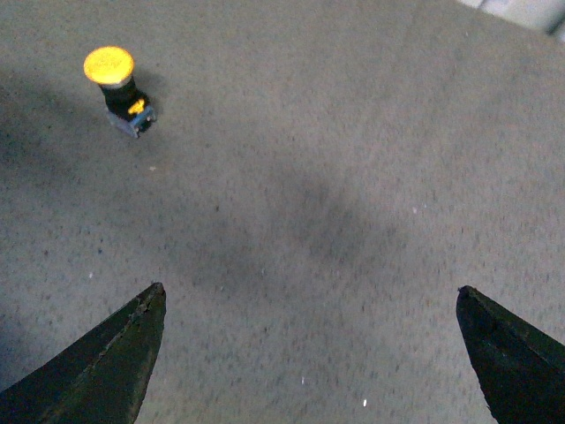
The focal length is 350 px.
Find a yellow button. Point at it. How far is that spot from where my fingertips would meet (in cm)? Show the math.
Where the fingertips would meet: at (310, 295), depth ≈ 10.0 cm
Yellow button: at (109, 65), depth ≈ 27.5 cm
Forward = object depth − fingertip depth = 27.5 − 10.0 = 17.5 cm
Right of the fingertips ≈ -14.5 cm
Down from the fingertips ≈ -14.1 cm
Total distance = √(forward² + right² + down²) = √(17.5² + (-14.5)² + (-14.1)²) = 26.7 cm
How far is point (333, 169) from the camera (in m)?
0.338
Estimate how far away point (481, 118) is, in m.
0.386
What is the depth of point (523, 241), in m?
0.320
